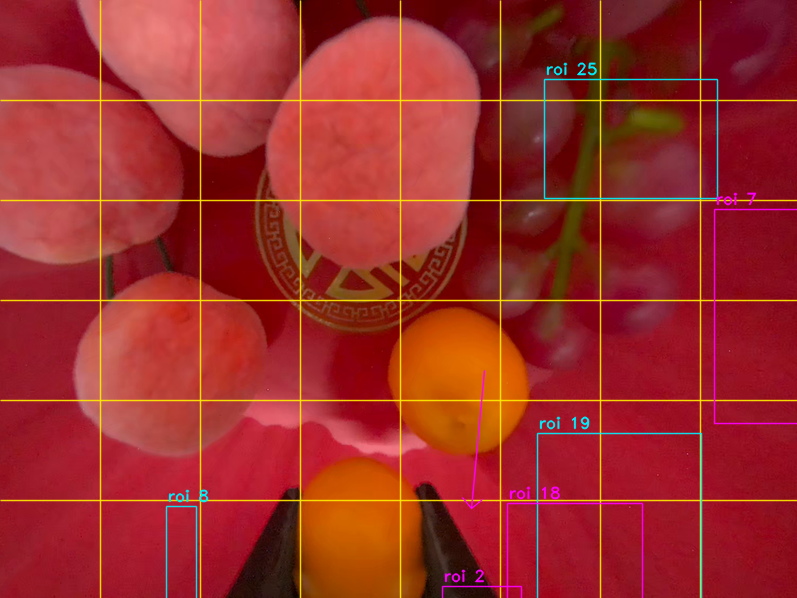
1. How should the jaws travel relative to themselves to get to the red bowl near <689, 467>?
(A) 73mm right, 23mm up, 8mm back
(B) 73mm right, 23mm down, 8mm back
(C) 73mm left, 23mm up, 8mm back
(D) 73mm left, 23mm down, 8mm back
(A) 73mm right, 23mm up, 8mm back
